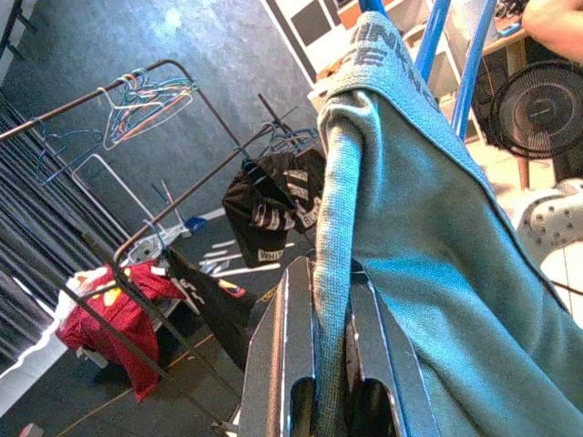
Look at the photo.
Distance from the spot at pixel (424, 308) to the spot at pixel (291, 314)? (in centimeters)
Somewhere around 5.3 cm.
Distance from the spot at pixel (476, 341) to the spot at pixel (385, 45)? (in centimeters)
Somewhere around 8.9 cm.
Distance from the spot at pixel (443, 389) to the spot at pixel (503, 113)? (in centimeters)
Somewhere around 114.5 cm.
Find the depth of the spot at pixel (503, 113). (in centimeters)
Somewhere near 104.7 cm.
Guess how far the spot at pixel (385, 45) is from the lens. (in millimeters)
Roughly 104 mm from the viewpoint.
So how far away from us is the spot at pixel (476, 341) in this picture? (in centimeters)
I'd say 10.7 cm.
